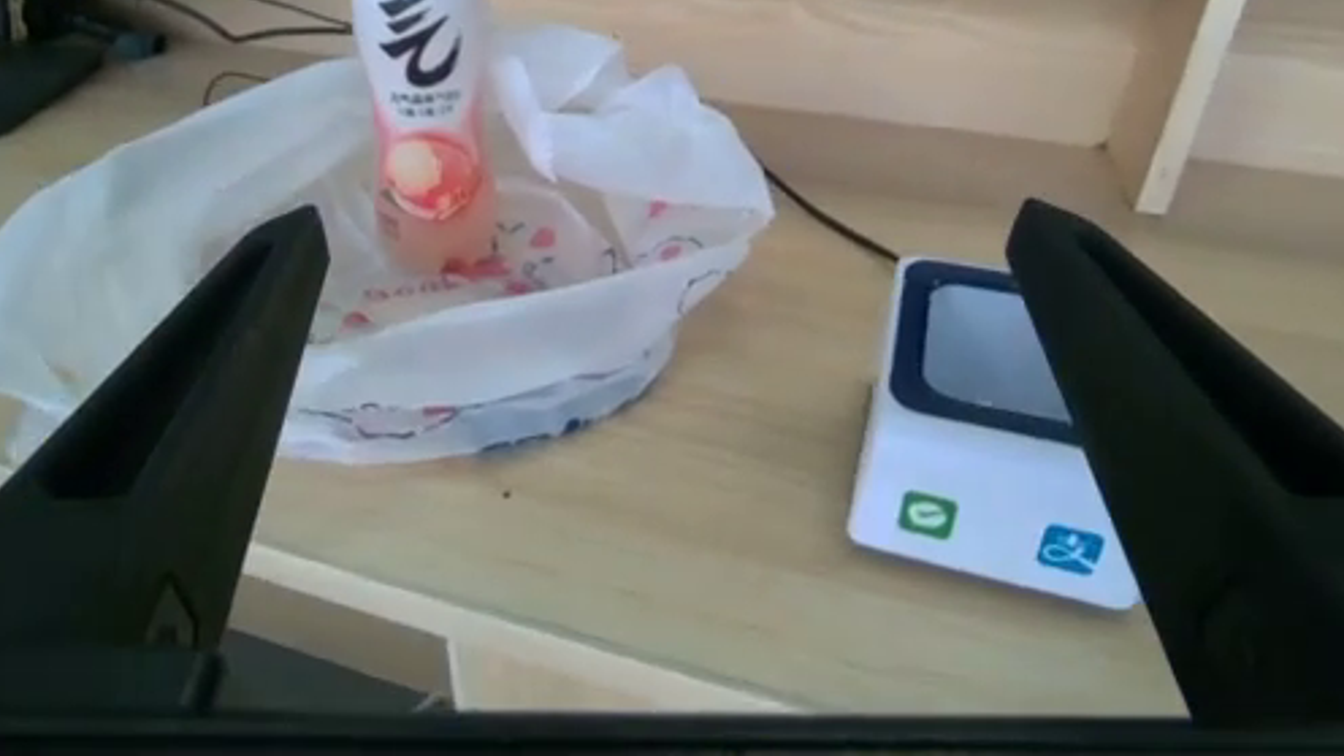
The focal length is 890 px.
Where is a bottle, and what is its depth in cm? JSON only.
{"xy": [424, 28], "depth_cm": 42.1}
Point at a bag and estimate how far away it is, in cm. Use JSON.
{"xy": [464, 361], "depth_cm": 36.0}
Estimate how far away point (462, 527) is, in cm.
35.2
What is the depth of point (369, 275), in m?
0.49
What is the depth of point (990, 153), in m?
0.64
